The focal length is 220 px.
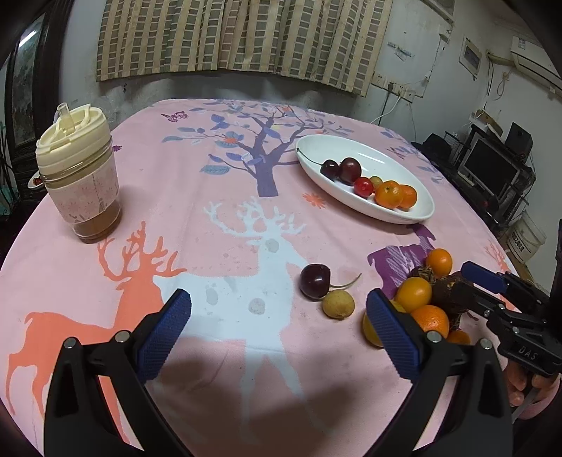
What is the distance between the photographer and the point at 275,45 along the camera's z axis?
69.6 centimetres

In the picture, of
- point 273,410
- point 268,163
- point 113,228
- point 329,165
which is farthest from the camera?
point 268,163

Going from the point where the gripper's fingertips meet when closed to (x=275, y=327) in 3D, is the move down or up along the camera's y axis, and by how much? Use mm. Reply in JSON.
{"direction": "down", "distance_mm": 37}

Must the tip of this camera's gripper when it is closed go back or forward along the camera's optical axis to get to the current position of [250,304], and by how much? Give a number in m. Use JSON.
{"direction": "forward", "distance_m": 0.030}

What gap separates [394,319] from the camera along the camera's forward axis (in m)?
0.079

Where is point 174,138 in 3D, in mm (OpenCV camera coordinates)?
(-188, -169, 335)

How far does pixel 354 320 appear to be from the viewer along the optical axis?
0.165m

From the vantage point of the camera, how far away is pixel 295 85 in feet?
3.087

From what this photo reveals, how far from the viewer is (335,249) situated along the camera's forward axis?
0.220 metres

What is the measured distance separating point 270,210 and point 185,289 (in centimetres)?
13.0

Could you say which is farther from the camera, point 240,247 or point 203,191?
point 203,191

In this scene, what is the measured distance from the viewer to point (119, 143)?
29.5 centimetres

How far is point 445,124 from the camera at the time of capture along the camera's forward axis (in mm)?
1063

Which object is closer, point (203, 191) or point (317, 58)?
point (203, 191)

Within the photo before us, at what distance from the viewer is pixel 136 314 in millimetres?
128

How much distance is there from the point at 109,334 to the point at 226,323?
0.095 metres

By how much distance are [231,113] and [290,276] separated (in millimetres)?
469

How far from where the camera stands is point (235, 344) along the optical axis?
135mm

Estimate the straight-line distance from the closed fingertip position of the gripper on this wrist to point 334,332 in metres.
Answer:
0.068

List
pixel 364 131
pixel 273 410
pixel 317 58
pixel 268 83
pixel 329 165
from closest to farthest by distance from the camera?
pixel 273 410, pixel 329 165, pixel 364 131, pixel 317 58, pixel 268 83

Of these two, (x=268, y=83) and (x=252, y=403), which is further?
(x=268, y=83)

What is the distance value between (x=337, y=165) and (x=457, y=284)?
0.226 m

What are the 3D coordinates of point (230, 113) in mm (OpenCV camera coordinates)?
(-115, -287, 464)

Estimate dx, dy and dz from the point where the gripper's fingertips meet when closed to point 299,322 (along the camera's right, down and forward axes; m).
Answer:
(0.017, 0.036, 0.027)

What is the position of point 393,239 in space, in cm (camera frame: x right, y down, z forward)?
(15.0, 1.0, 25.2)

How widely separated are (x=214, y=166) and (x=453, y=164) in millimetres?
1633

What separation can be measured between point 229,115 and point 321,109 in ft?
2.632
